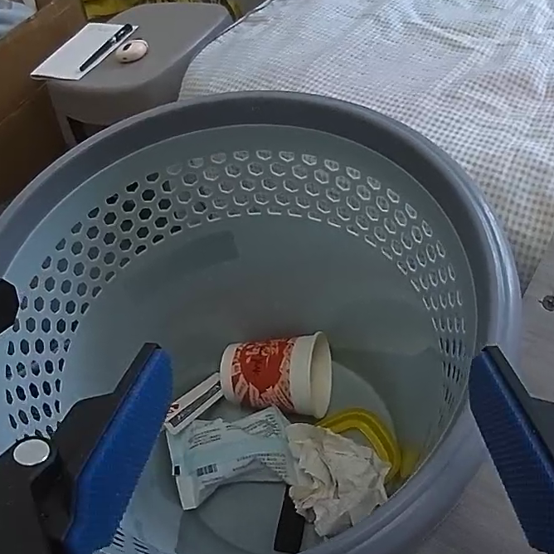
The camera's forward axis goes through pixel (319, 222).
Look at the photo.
**camera frame is x forward, y right, z down. where is the crumpled paper wad, in cm?**
(32.8, 0.9, 18.0)

**With the camera at the origin and axes x forward, y right, z down, what are the coordinates of the glossy plastic wrapper in cm?**
(35.6, -7.6, 17.9)

**Output the position of the printed paper cup relative to the camera: x, y, z in cm, axes x forward, y right, z down.**
(38.5, -3.5, 11.4)

